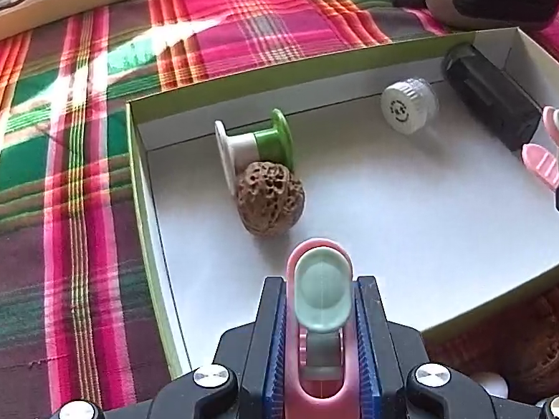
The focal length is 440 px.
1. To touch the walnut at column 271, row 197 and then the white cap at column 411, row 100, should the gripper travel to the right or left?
Right.
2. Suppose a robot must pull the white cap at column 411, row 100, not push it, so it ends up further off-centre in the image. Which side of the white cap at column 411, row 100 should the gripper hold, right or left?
Right.
